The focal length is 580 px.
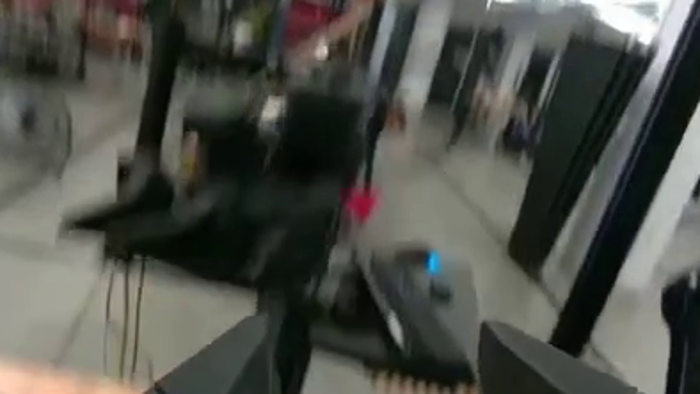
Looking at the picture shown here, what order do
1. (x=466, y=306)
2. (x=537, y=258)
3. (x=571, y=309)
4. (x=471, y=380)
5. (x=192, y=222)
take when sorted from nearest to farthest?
(x=192, y=222) < (x=571, y=309) < (x=471, y=380) < (x=466, y=306) < (x=537, y=258)

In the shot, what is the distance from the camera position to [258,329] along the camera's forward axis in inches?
3.83

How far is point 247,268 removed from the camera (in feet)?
1.16

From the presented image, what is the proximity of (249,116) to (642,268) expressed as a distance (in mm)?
4485

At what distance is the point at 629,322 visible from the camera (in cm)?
379.5

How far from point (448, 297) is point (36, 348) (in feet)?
5.64

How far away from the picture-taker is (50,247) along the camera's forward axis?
9.580 ft

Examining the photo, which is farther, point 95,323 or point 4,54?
point 4,54

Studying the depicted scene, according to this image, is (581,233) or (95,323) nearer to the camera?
(95,323)

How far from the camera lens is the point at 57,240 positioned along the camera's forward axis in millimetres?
2954

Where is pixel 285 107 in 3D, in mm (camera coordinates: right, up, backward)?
(-45, 61, -401)

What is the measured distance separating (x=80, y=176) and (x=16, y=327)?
1.87 metres

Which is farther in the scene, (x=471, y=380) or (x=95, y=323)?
(x=95, y=323)

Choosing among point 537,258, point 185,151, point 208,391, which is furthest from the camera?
point 537,258

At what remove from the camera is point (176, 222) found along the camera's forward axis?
1.125 feet

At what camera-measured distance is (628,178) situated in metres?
0.64

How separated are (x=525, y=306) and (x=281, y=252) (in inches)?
140.23

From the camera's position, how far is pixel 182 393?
71 millimetres

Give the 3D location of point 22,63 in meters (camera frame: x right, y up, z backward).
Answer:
(-2.800, 1.142, -4.891)

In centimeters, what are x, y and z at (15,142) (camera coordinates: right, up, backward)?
(-223.6, 36.1, -378.5)

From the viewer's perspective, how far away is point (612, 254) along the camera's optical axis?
2.177 feet

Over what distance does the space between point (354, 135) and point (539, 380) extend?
0.34m

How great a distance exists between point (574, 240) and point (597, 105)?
1.11 meters
